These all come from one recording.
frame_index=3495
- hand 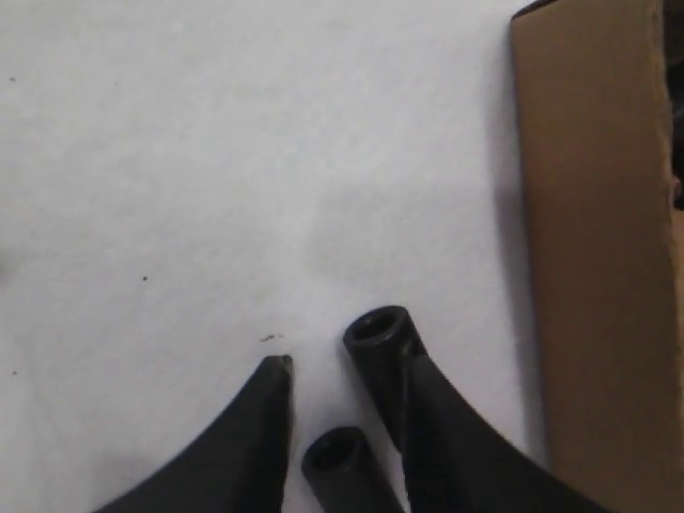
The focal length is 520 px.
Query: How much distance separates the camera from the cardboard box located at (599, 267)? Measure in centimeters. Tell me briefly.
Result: 12.3 cm from the camera.
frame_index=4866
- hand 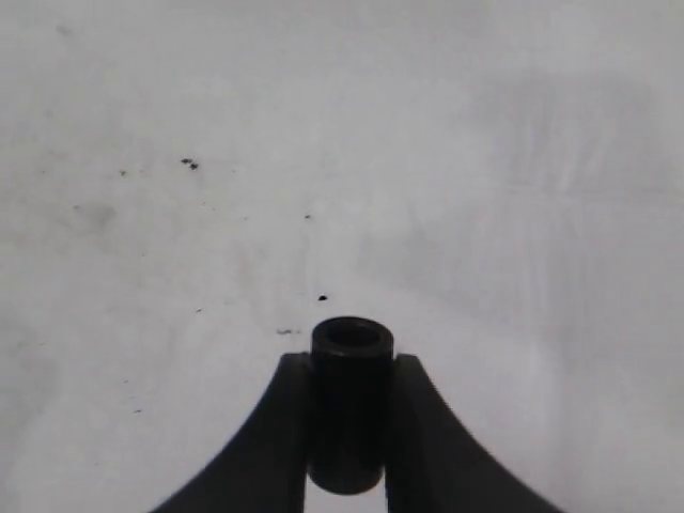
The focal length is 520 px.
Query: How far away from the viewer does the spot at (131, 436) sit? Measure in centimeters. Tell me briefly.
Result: 27.0 cm or so.
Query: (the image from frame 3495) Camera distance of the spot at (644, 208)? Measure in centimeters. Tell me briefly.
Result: 10.7 cm from the camera.
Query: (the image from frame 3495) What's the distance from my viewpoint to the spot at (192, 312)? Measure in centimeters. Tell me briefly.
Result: Roughly 13.0 cm from the viewpoint.
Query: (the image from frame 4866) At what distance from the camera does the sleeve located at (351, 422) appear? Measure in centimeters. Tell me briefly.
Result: Roughly 10.9 cm.
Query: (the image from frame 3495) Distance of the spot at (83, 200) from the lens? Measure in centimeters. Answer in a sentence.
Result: I'd estimate 11.8 cm.
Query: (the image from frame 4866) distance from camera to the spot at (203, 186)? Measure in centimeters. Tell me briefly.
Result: Estimated at 29.3 cm.
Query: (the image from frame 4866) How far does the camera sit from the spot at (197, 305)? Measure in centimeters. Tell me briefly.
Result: 28.2 cm.
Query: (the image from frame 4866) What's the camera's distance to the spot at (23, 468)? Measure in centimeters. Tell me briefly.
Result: Around 26.7 cm.
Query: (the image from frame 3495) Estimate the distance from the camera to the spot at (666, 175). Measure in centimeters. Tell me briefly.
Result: Approximately 10.1 cm.
